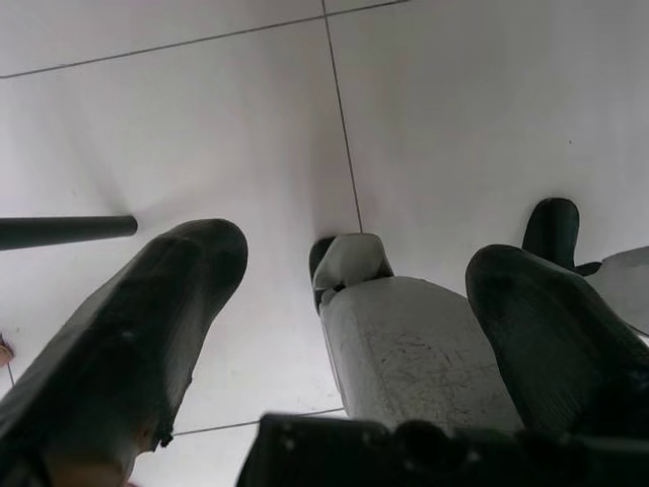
the depth at the spot at (393,357) (inches)? Roughly is fine. Just the number. 5
Camera-to-spot at (239,269) range (inches)? Roughly is fine. Just the number. 4
Between the spot at (320,227) and the spot at (239,269), what's the distance (inches)? Roughly is fine. Just the number. 19
